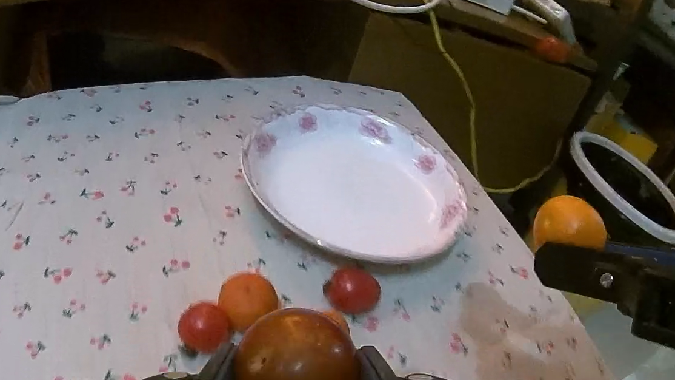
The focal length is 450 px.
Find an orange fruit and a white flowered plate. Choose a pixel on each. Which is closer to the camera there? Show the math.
Orange fruit: at (247, 299), depth ~ 25.3 cm
White flowered plate: at (355, 193), depth ~ 36.2 cm
Comparison: 25.3 < 36.2
Closer: orange fruit
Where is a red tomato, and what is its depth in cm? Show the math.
Location: (203, 325)
Edge pixels: (182, 344), (224, 311)
Size in pixels = sqrt((224 - 182)**2 + (344 - 311)**2) = 53 px
Real size ~ 3.0 cm
Depth = focal length * real size / size in pixels = 450 * 3.0 / 53 = 25.5 cm
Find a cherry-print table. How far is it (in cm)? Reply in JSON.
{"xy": [52, 217], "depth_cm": 28.8}
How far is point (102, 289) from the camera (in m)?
0.262
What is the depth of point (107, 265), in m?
0.275
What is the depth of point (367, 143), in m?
0.398
